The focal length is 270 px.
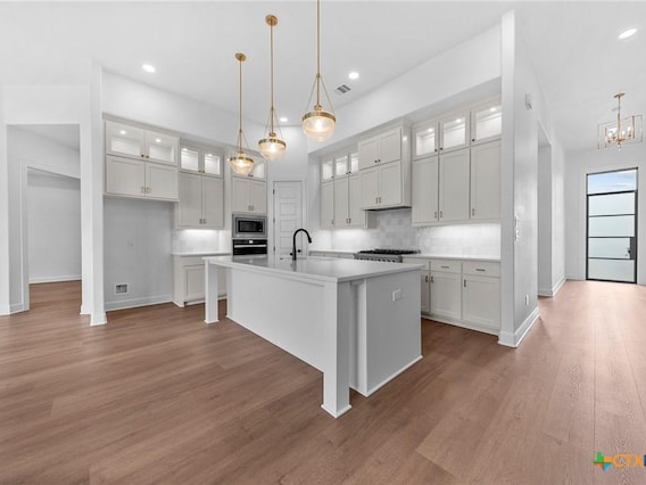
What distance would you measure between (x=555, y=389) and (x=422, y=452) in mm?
1300

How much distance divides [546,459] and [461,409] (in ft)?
1.51

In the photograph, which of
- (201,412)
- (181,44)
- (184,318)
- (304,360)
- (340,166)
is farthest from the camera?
(340,166)

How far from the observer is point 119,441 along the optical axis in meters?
1.51

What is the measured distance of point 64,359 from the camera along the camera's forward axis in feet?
8.37

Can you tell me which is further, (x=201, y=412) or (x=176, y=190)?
(x=176, y=190)

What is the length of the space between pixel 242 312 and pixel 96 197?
8.20ft

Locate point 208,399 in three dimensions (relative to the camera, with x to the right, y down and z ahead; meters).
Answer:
(-0.80, 1.10, 1.91)

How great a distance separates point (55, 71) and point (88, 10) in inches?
64.7

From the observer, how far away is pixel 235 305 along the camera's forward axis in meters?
3.61

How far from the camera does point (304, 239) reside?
228 inches

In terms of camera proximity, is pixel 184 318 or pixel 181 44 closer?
pixel 181 44

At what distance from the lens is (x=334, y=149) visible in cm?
538

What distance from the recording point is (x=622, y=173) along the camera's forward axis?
643cm

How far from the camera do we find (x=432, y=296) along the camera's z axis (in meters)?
3.63

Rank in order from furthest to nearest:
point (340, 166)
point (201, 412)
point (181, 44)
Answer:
point (340, 166), point (181, 44), point (201, 412)

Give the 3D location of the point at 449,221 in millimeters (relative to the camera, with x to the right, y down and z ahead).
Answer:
(1719, -286, 3654)

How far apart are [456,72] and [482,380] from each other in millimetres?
3300

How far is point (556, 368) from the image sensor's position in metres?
2.28

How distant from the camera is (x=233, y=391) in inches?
79.0

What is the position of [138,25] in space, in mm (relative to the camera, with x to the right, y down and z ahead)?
(-2037, -2389, 2999)

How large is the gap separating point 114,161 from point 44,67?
57.7 inches

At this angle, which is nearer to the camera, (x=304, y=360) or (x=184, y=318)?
(x=304, y=360)
